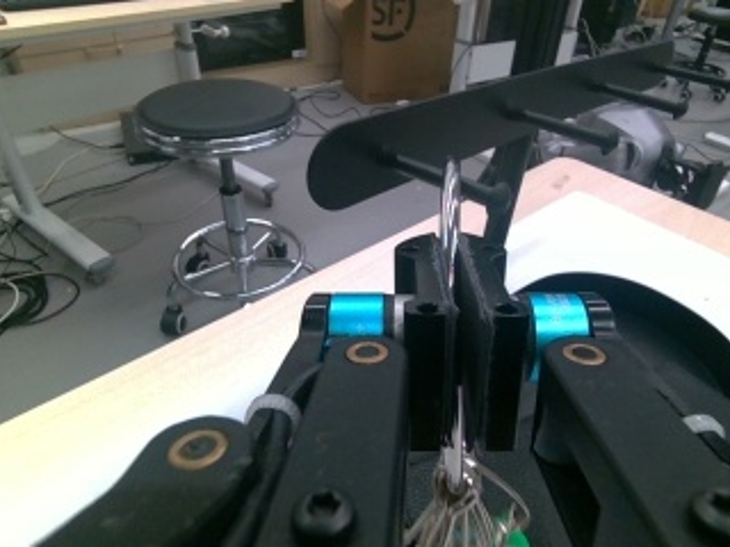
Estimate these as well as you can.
How far is the rack located at (509, 108) from the spot at (55, 197) (feet)? No need to be exact. Just the number.

6

closer to camera: the rack located at (509, 108) or the spot at (290, 147)?

rack located at (509, 108)

Is the spot at (284, 147) nearer to the camera than the spot at (55, 197), or the other way round?

spot at (55, 197)

How much distance separates the camera from the spot at (617, 126) (feet)? No need to be exact. Just the number.

6

So how far away from us is the spot at (142, 62) in this picture (feet)? No need to be exact. Just the number.

5

Roughly how much farther back than the spot at (642, 313) is the spot at (122, 121) (feet)? No need to be exact. Just the number.

6

